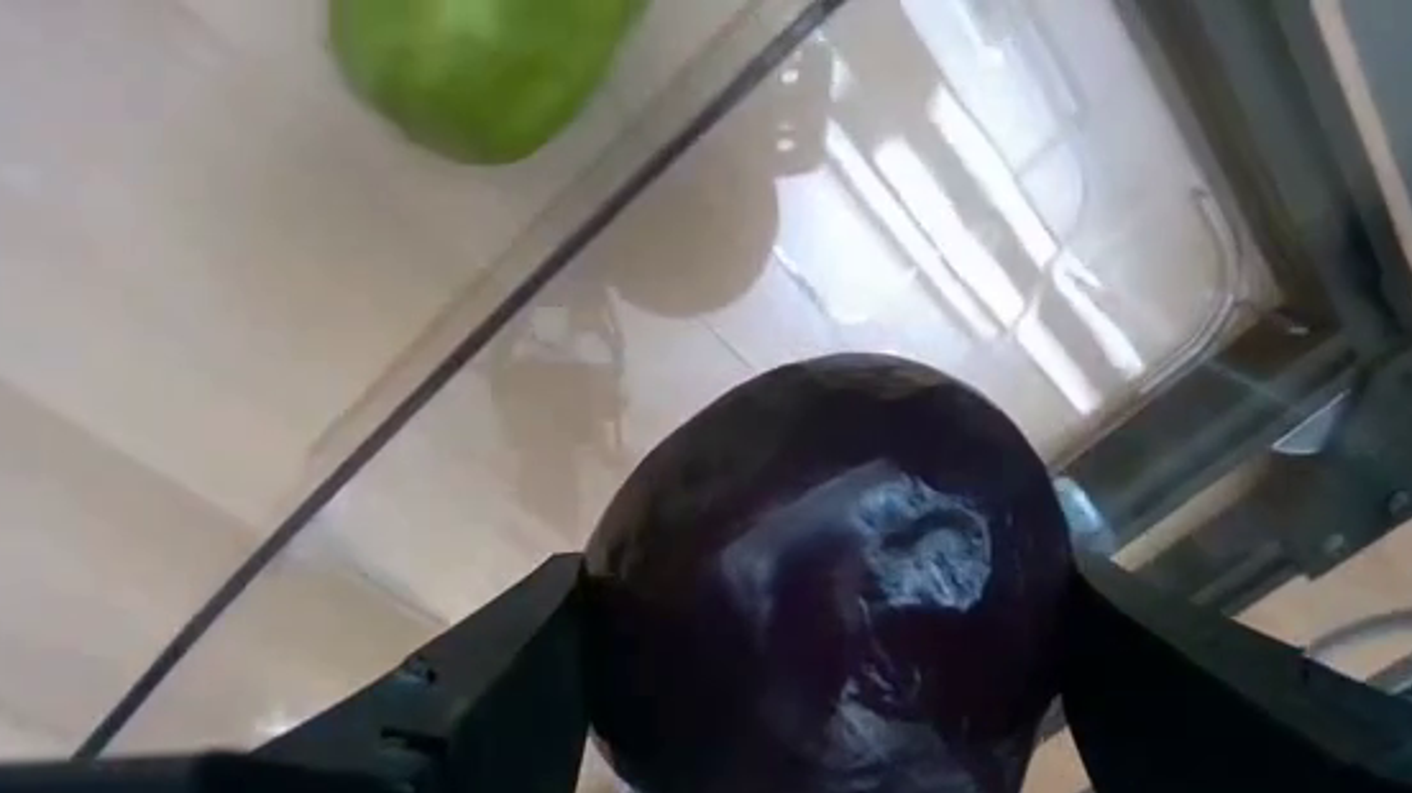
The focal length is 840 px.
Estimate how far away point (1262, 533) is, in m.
0.25
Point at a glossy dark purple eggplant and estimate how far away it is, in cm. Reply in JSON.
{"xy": [830, 548], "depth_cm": 8.5}
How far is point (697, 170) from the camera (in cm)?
18.6
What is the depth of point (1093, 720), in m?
0.09
